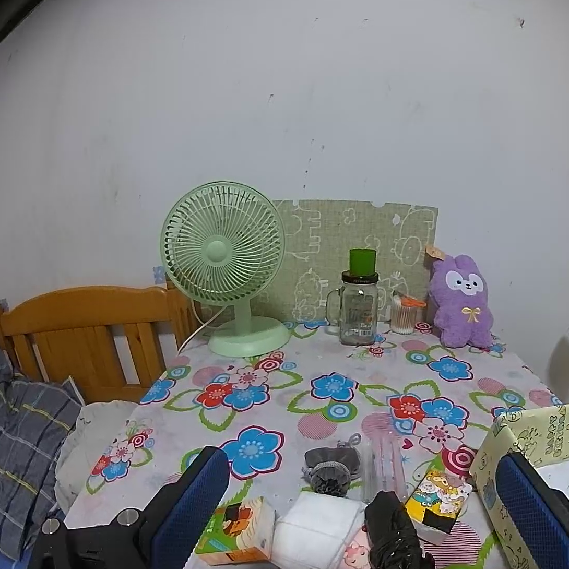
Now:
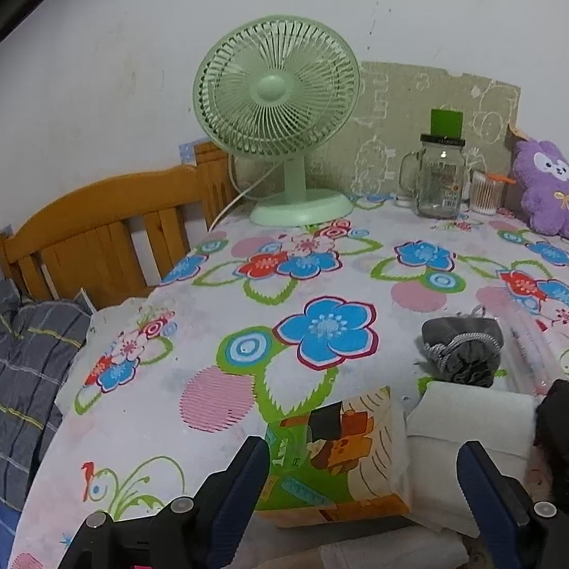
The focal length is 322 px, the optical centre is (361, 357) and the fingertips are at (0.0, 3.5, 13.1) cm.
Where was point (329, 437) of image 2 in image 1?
[233, 519]
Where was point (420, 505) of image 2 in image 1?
[277, 556]
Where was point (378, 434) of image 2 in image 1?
[252, 520]
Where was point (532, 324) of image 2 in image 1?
[398, 444]
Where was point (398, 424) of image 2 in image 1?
[267, 515]
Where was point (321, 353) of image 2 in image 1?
[244, 469]
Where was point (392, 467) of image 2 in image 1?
[255, 535]
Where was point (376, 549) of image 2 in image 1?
out of view
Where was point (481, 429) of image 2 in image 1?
[318, 521]
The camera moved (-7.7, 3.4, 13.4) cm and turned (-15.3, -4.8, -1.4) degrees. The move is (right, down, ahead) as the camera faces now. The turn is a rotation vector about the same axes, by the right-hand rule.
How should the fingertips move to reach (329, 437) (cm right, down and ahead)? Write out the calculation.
Same point in image 1: (233, 519)
Lens distortion: too large to triangulate
Estimated depth ≈ 13.6 cm
Right of the camera = (x - centre x) · depth / focal length = (329 - 361) · 13.6 / 322 = -1.4 cm
Down from the camera = (y - centre y) · depth / focal length = (437 - 357) · 13.6 / 322 = 3.4 cm
Offset = (right, down, depth) - fingertips = (-1.4, 3.4, 13.6) - (0.0, 3.5, 13.1) = (-1.4, -0.1, 0.5) cm
If I closed now, would that point be between the fingertips? maybe
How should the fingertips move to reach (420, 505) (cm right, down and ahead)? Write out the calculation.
Same point in image 1: (277, 556)
Lens distortion: too large to triangulate
Estimated depth ≈ 13.0 cm
Right of the camera ≈ 2.6 cm
Down from the camera ≈ 6.5 cm
Offset = (right, down, depth) - fingertips = (2.6, 6.5, 13.0) - (0.0, 3.5, 13.1) = (2.6, 3.0, -0.1) cm
If I closed now, would that point be between the fingertips? no
